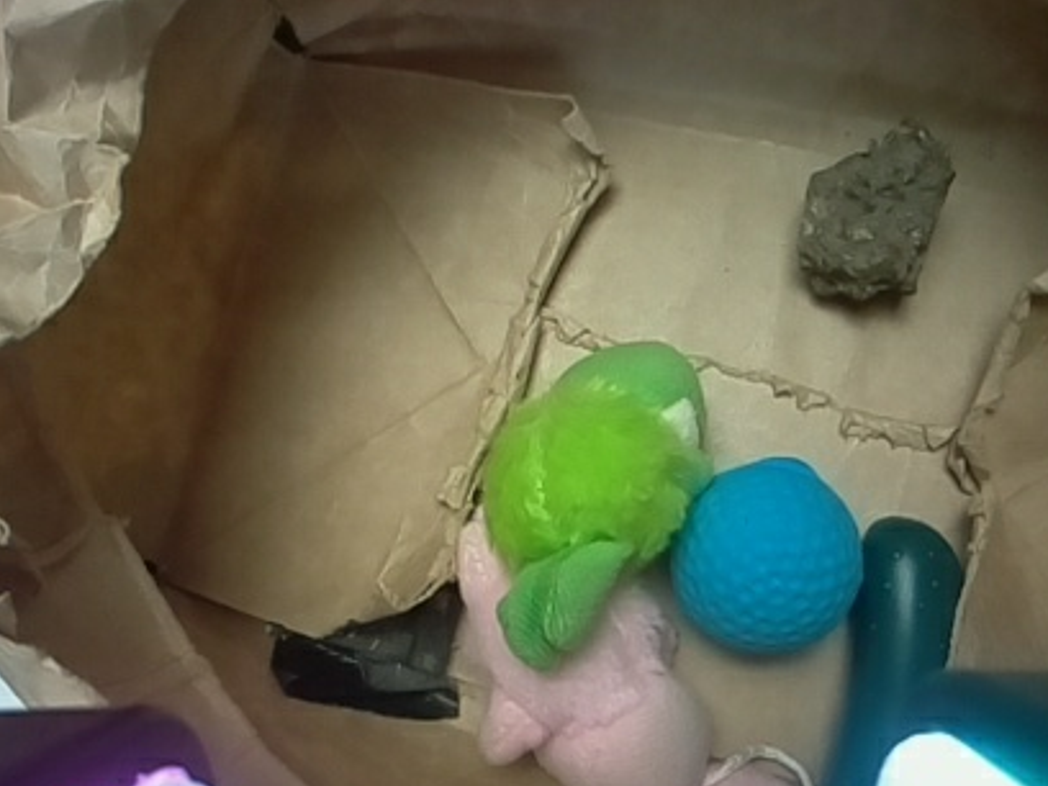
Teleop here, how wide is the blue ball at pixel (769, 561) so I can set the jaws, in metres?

0.040 m.

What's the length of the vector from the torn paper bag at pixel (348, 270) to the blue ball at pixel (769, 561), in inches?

5.3 in.

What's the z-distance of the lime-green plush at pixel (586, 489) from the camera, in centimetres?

16.0 cm.

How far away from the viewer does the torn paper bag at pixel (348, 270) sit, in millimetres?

230 mm.

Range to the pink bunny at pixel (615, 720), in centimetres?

17.5 cm.

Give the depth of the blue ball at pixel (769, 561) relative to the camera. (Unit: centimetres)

17.0 cm.

